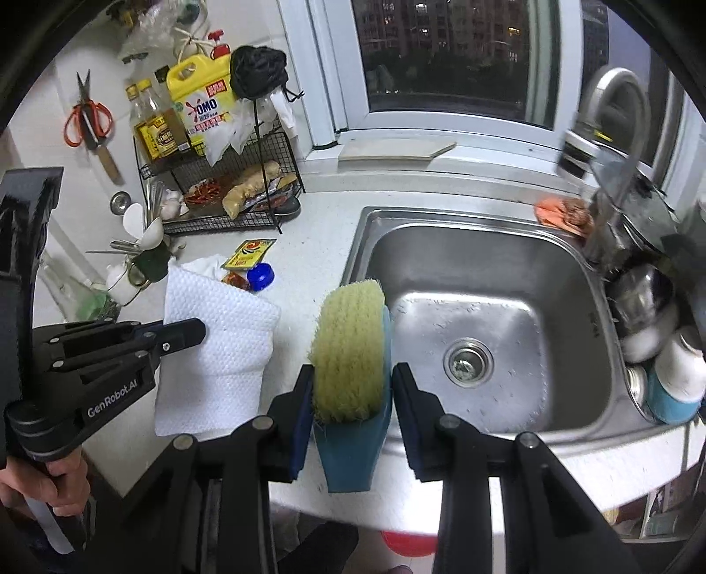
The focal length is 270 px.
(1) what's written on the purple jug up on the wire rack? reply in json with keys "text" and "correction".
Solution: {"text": "omo", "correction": "the jug is yellow, not purple"}
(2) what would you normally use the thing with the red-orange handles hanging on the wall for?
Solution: they're scissors, normally used for cutting things.
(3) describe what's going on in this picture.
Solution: in a kitchen, one black gripper holds a blue-handled brush beside a metal sink while another holds a white cloth over the counter, with a wire rack of bottles and a window behind.
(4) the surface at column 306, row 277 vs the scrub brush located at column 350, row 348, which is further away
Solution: The surface at column 306, row 277.
